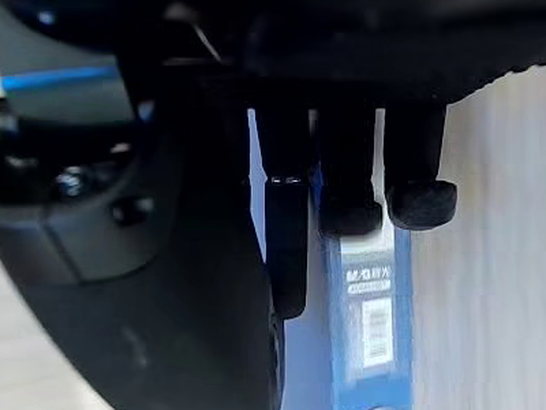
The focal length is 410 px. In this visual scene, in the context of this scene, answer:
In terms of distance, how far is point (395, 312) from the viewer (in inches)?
4.98

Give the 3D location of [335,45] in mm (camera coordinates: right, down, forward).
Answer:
(8, -20, 53)

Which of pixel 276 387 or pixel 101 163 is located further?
pixel 276 387

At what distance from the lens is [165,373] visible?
60 millimetres

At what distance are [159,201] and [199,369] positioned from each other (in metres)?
0.028

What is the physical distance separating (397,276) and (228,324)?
8.0cm

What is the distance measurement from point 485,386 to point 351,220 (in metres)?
0.075

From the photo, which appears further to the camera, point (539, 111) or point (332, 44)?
point (539, 111)

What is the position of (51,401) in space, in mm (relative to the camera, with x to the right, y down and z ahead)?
(-153, 136, 297)

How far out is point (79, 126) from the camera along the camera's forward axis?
0.050m

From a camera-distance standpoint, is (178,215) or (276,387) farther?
(276,387)

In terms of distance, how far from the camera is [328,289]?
12.7cm

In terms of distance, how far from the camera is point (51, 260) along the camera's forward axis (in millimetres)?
48

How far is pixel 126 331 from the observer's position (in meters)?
0.055

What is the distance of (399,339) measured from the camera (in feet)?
0.418

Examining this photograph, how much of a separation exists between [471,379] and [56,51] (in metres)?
0.146

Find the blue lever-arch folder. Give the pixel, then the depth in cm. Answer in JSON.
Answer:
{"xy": [370, 312], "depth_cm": 12.7}

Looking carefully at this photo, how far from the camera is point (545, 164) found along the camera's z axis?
0.351ft
